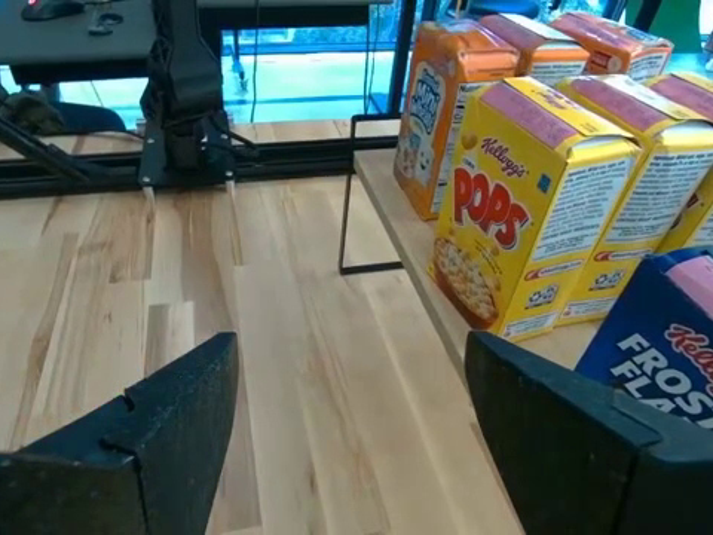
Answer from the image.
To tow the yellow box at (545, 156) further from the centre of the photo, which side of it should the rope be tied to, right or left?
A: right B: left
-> A
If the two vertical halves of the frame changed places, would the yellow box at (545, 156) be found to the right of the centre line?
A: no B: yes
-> A
